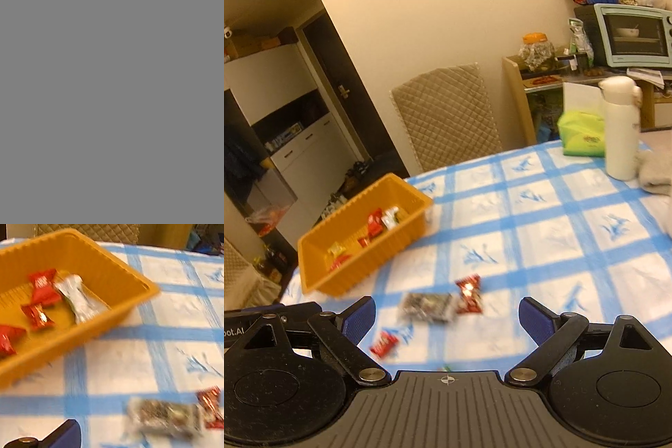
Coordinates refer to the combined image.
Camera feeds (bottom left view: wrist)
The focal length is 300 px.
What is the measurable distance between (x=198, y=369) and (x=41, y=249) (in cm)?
30.5

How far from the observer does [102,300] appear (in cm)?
47.3

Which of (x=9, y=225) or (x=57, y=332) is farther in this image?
(x=9, y=225)

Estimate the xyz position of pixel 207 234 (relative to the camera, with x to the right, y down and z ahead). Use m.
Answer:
(0.428, -0.475, 1.310)

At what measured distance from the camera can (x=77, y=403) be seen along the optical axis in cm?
34.0

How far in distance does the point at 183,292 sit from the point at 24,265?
274mm

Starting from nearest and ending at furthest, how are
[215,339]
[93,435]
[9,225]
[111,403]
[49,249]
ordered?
[93,435] < [111,403] < [215,339] < [49,249] < [9,225]

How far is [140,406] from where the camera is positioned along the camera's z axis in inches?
12.69

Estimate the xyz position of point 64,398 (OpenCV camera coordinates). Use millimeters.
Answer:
(-56, 71, 343)

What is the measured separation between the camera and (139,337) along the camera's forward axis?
42.7 centimetres

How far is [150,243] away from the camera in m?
1.480

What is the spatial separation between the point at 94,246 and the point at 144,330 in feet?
0.517

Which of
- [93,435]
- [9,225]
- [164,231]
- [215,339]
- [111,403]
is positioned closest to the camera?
[93,435]

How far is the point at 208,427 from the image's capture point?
331mm

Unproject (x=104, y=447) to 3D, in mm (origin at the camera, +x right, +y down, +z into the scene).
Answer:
(-10, 116, 304)

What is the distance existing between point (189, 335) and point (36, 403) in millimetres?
241

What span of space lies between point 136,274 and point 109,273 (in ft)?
0.158

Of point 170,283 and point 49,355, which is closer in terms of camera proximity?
point 49,355

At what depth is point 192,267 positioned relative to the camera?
593mm

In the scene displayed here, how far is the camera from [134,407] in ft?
1.056

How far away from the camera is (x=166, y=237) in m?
1.248

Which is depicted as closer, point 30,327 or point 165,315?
point 30,327

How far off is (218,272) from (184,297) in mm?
142
